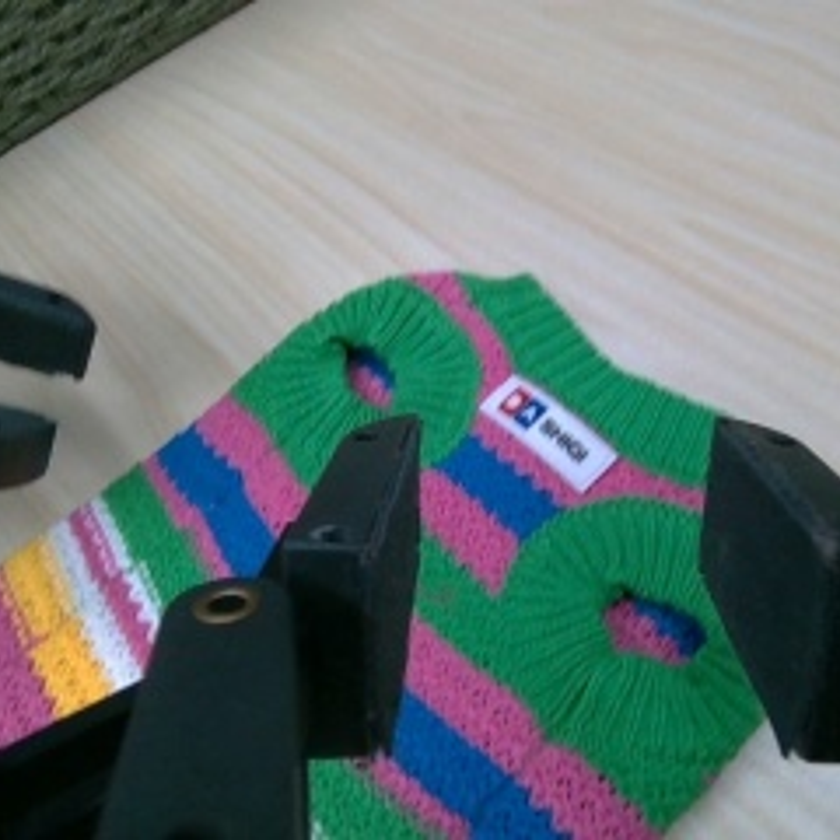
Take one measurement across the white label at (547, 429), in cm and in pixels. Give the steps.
Actual size ≈ 3.6 cm
Opposite edges: (497, 389), (601, 472)
Size in the image = √((601 - 497)² + (472 - 389)²) = 133 px
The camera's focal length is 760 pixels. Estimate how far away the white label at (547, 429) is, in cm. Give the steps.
Depth = focal length × actual size / size in the image = 760 × 3.6 / 133 = 20.6 cm
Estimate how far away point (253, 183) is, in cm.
28.2
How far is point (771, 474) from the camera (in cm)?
8.6
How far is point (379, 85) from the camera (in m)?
0.30
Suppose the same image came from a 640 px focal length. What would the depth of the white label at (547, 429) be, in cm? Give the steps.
Depth = focal length × actual size / size in the image = 640 × 3.6 / 133 = 17.3 cm
